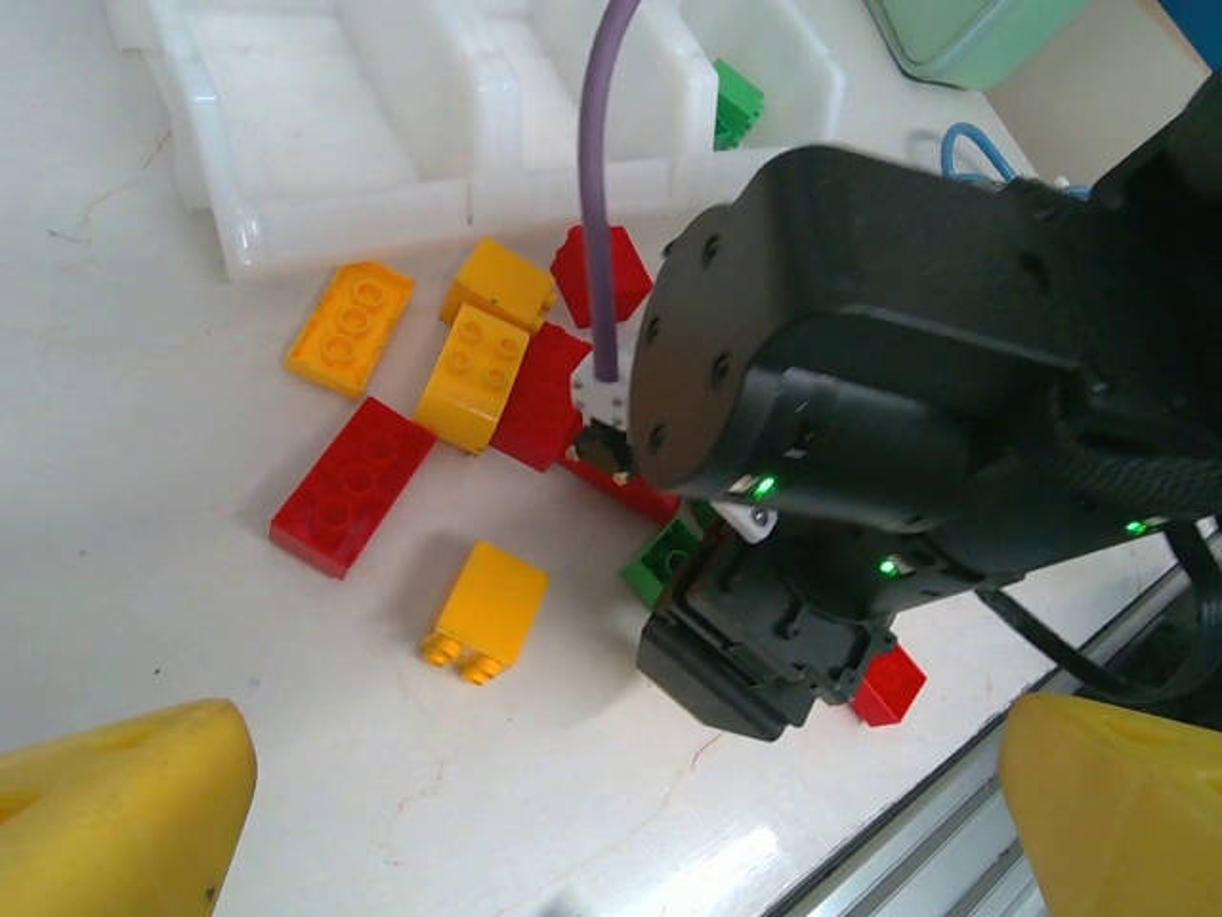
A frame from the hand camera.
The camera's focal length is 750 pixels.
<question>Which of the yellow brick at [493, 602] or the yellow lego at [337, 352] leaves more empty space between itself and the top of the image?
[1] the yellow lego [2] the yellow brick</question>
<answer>2</answer>
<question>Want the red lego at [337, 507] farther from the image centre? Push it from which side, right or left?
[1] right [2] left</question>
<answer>1</answer>
